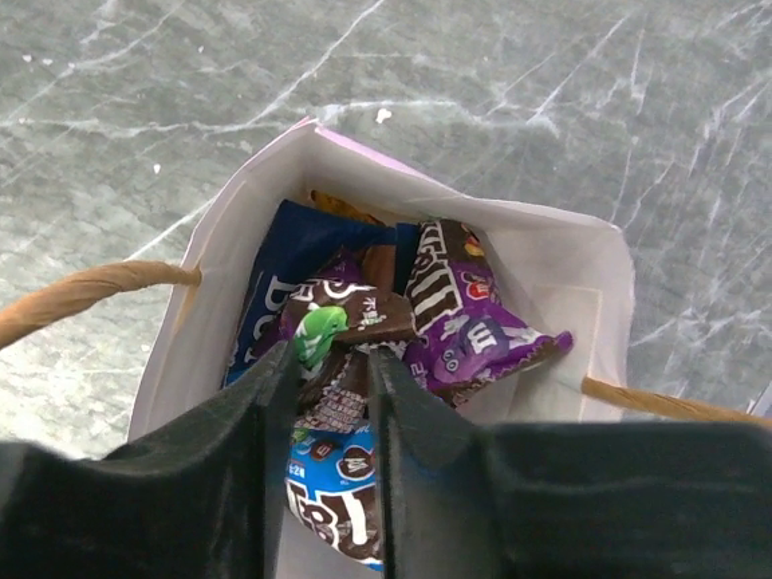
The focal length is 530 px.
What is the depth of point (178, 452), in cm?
7.4
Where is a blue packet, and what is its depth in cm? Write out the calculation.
Position in the image: (333, 465)
Opposite edges: (327, 432), (337, 549)
Apparent span = √((337 - 327)² + (549 - 432)²) = 117 px
Physical span ≈ 4.0 cm
Depth = focal length × physical span / apparent span = 530 × 4.0 / 117 = 18.1 cm
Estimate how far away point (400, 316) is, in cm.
16.1
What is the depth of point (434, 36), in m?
0.33
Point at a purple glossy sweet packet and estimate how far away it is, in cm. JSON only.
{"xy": [472, 342], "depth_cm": 16.6}
